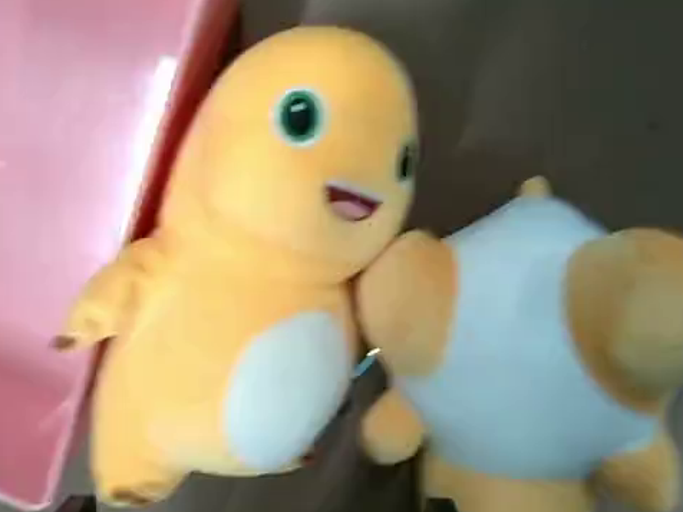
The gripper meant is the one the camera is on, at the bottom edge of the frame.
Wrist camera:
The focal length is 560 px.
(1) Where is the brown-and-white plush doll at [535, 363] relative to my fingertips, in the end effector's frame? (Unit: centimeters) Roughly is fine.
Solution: right: 11 cm, up: 2 cm, forward: 10 cm
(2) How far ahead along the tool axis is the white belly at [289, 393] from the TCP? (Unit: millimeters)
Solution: approximately 106 mm
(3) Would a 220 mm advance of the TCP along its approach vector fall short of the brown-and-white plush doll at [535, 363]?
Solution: no
